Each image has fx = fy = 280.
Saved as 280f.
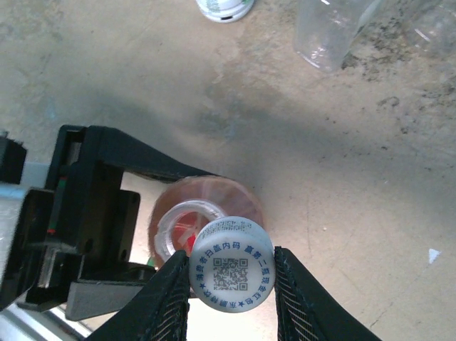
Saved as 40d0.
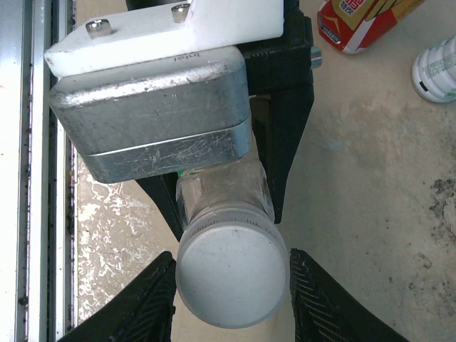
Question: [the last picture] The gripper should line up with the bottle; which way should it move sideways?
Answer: right

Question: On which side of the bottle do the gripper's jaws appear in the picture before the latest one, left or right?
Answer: left

